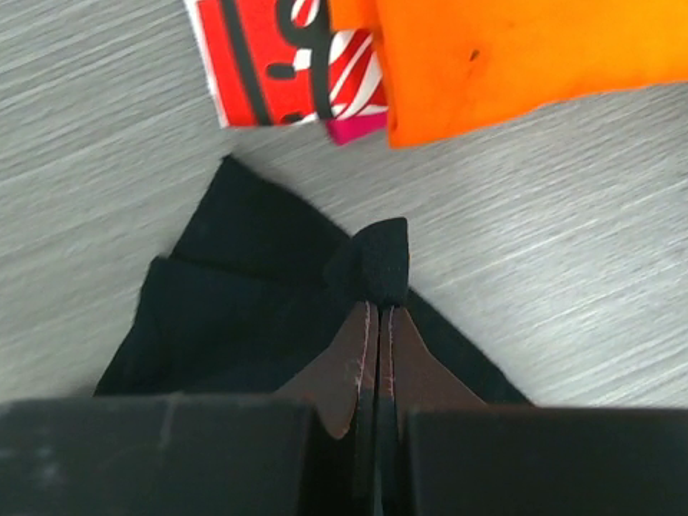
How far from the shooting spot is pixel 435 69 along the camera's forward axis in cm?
18.3

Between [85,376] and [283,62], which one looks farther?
[85,376]

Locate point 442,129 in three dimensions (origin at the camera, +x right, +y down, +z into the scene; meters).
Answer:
(0.034, -0.045, 0.192)

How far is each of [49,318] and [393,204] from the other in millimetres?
175

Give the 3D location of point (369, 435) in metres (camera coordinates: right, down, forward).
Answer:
(0.003, 0.022, 0.070)

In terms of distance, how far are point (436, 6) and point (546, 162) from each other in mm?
119

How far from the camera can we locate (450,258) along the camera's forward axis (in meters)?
0.275

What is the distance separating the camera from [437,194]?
27.1cm

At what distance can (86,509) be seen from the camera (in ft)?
0.106

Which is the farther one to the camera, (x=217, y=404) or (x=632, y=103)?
(x=632, y=103)

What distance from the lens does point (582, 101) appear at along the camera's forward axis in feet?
0.870

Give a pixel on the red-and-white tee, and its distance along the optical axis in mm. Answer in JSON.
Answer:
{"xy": [267, 9], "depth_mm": 215}

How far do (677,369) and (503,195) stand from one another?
0.430 ft

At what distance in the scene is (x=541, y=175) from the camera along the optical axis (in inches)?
10.61

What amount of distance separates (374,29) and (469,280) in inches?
5.22

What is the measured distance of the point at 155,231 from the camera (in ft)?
0.905

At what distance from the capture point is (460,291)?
0.277m

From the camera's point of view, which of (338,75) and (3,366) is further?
(3,366)
